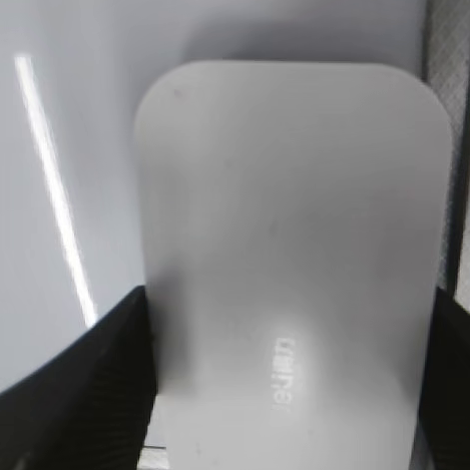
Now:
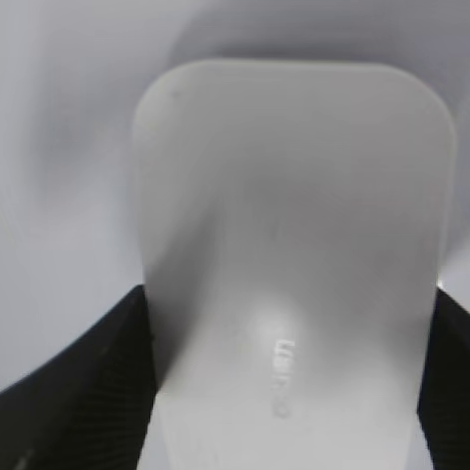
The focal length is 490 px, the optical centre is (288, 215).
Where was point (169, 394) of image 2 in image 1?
moved
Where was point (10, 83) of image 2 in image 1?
out of view
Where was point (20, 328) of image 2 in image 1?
out of view
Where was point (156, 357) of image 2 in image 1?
on the gripper
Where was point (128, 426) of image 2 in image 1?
on the gripper
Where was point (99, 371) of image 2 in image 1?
on the gripper
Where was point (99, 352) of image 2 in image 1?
on the gripper
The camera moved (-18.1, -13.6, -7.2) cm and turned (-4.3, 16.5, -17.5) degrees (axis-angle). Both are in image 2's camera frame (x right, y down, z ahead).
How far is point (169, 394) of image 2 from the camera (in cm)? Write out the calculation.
Match in image 1: it moved, so can't triangulate
Depth by eye ≈ 11.3 cm
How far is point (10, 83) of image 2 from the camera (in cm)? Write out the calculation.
Match in image 1: out of view, so can't triangulate
Depth by eye ≈ 12.0 cm
